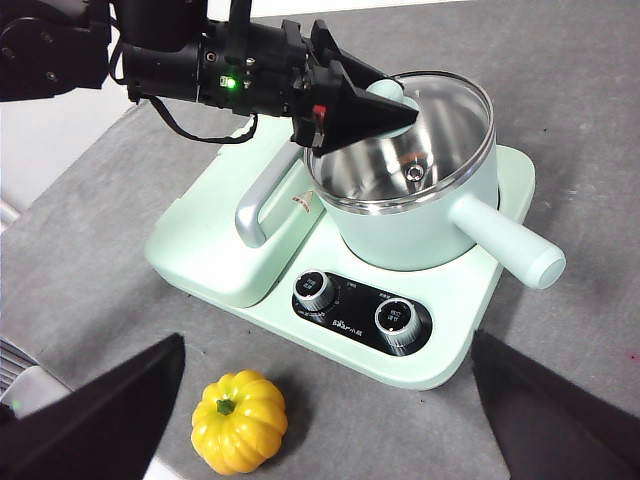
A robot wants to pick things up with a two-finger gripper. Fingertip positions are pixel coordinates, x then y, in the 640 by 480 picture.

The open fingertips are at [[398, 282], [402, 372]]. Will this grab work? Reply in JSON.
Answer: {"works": false, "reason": "blocked"}

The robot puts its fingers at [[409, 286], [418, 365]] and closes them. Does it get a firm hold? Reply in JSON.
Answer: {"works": false, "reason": "blocked"}

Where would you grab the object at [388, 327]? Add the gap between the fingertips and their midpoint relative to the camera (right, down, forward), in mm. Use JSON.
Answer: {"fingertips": [[355, 343], [446, 305]], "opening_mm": 78, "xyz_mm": [58, 69, 361]}

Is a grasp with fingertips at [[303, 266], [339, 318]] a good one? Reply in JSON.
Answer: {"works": true}

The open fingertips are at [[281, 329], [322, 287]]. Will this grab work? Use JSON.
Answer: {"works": false, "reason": "finger_hits_object"}

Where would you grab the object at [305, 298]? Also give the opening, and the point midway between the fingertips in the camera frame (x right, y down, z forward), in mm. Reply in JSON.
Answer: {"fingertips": [[293, 313], [336, 273]], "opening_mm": 53, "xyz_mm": [-11, 50, 408]}

